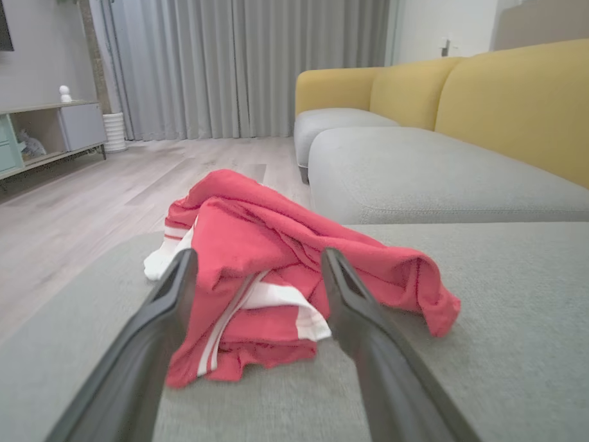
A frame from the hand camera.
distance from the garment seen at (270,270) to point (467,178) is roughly 63.2 cm
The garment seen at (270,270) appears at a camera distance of 24.6 cm.
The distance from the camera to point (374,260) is 23.1 cm.
